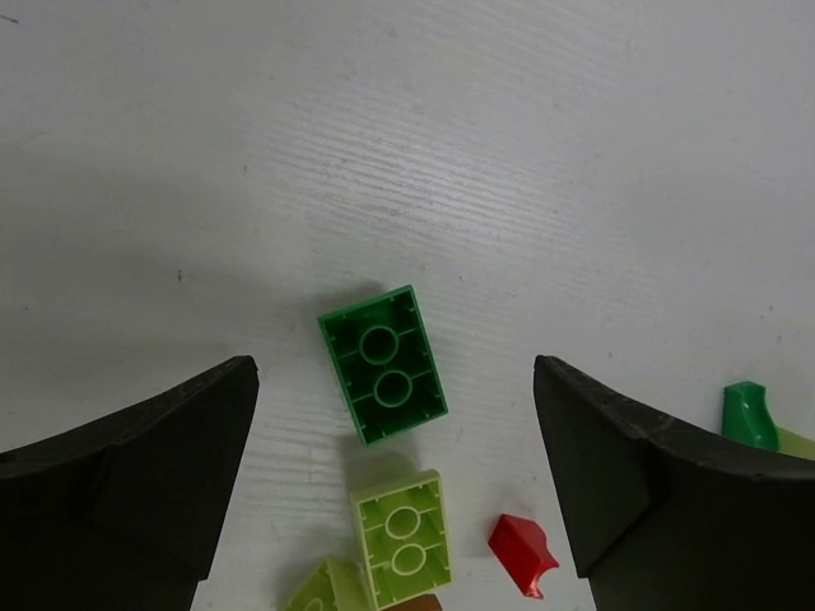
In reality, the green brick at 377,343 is 3 cm wide.
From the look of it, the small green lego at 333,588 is 18 cm from the camera.
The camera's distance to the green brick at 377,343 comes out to 16 cm.
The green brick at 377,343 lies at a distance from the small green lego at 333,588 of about 9 cm.
